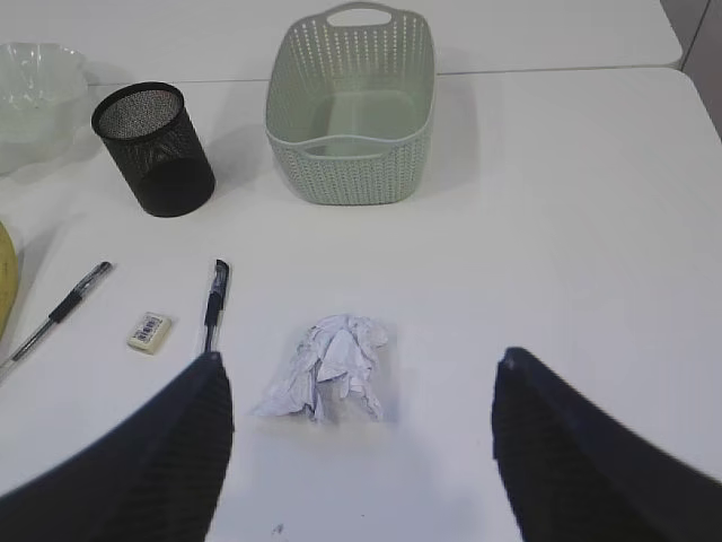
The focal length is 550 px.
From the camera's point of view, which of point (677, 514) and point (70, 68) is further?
point (70, 68)

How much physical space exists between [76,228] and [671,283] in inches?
21.75

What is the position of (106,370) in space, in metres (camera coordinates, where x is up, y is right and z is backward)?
(-0.099, -0.211, -0.458)

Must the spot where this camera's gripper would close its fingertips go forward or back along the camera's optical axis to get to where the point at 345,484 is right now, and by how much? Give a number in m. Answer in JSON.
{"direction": "forward", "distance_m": 0.264}

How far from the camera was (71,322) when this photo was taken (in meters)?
0.492

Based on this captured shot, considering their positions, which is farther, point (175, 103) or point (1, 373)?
point (175, 103)

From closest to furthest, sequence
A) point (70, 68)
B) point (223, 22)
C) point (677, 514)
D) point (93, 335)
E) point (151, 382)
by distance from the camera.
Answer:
point (677, 514)
point (151, 382)
point (93, 335)
point (70, 68)
point (223, 22)

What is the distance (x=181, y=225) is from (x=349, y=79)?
25.3 centimetres

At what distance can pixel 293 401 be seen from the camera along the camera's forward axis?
40.8 centimetres

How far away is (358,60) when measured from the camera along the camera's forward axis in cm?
62.0

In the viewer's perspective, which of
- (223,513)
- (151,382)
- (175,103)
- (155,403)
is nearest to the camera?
(155,403)

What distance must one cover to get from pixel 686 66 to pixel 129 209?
128.1cm

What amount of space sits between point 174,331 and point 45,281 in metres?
0.150

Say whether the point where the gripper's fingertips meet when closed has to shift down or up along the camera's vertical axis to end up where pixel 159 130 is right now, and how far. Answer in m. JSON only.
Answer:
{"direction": "up", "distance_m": 0.128}

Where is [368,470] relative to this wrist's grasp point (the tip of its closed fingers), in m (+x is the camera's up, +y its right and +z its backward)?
(-0.129, 0.005, -0.269)

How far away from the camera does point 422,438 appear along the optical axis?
0.399m

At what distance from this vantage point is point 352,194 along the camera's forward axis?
1.711 ft

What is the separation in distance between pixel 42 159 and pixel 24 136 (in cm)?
3.2

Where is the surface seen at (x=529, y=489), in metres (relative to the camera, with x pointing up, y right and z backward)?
(-0.042, 0.029, -0.099)

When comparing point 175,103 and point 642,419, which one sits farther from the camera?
point 175,103

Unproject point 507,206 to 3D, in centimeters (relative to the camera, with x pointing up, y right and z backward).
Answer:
(4.1, 13.5, -52.2)

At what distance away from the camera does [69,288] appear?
1.691ft

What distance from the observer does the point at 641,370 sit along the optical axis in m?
0.413

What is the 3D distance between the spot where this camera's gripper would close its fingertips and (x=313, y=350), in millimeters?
300

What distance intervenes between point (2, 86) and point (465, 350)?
634mm

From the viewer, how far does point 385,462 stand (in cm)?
39.2

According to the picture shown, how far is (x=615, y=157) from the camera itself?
54.6 centimetres
